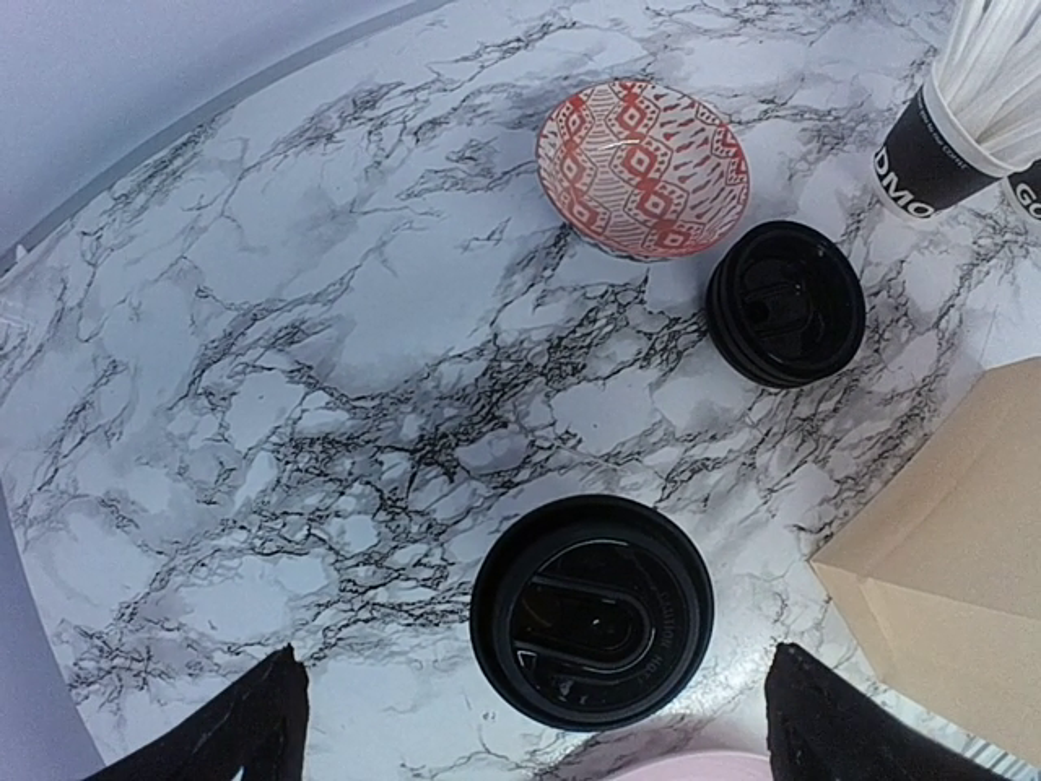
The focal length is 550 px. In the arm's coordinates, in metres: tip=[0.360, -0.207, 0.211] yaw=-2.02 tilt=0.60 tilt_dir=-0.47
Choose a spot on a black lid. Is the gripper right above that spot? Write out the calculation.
Black lid: pixel (591, 609)
Going straight down, the gripper lands at: (533, 603)
Offset right in the image: about 0.019 m
Offset up in the image: about -0.003 m
Image right, in the arm's axes = (cos(yaw), sin(yaw)) = (cos(-2.02), sin(-2.02)) = (-0.434, -0.901)
Image up, in the arm's axes = (-sin(yaw), cos(yaw)) = (0.901, -0.434)
Move = offset right * image right + offset up * image up = 0.019 * (-0.434, -0.901) + (-0.003) * (0.901, -0.434) = (-0.011, -0.016) m
Target = tip + move = (0.360, -0.207) + (-0.011, -0.016) = (0.349, -0.223) m
Distance to move = sqrt((-0.011)^2 + (-0.016)^2) = 0.019 m
Lined up (within 0.02 m)? 0.019 < 0.02, so yes
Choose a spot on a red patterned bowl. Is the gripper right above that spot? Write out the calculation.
Red patterned bowl: pixel (641, 166)
Going straight down, the gripper lands at: (533, 603)
Offset right in the image: about 0.072 m
Offset up in the image: about 0.233 m
Image right, in the arm's axes = (cos(yaw), sin(yaw)) = (cos(-2.02), sin(-2.02)) = (-0.434, -0.901)
Image up, in the arm's axes = (-sin(yaw), cos(yaw)) = (0.901, -0.434)
Move = offset right * image right + offset up * image up = 0.072 * (-0.434, -0.901) + 0.233 * (0.901, -0.434) = (0.179, -0.166) m
Target = tip + move = (0.360, -0.207) + (0.179, -0.166) = (0.539, -0.373) m
Distance to move = sqrt(0.179^2 + (-0.166)^2) = 0.244 m
Lined up (within 0.02 m)? 0.244 >= 0.02, so no
